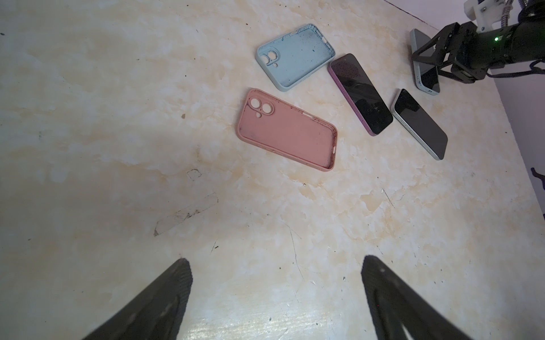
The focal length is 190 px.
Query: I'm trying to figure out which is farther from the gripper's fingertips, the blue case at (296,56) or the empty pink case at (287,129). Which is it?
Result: the blue case
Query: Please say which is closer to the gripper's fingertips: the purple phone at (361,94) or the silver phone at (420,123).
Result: the purple phone
